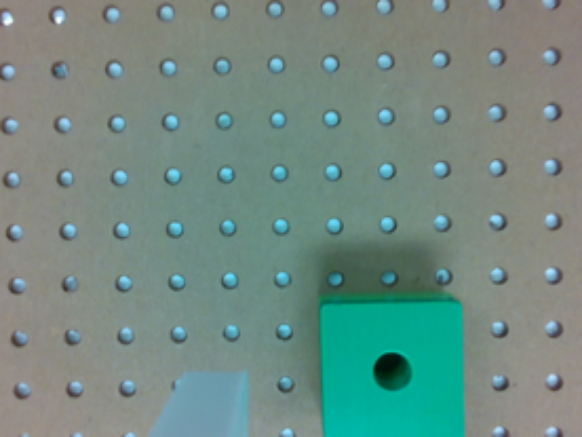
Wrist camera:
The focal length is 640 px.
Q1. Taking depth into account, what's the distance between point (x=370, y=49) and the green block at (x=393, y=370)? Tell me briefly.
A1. approx 149 mm

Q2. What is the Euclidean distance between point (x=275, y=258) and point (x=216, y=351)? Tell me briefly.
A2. The distance is about 53 mm.

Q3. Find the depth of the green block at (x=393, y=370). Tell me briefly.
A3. Around 300 mm.

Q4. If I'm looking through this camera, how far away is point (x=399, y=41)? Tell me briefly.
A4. 302 mm.

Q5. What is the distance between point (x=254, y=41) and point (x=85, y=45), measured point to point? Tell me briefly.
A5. Estimated: 79 mm.

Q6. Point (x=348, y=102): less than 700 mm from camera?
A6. yes

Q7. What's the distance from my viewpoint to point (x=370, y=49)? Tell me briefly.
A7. Looks like 302 mm.

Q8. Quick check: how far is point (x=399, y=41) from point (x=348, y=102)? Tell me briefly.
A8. I'd say 36 mm.

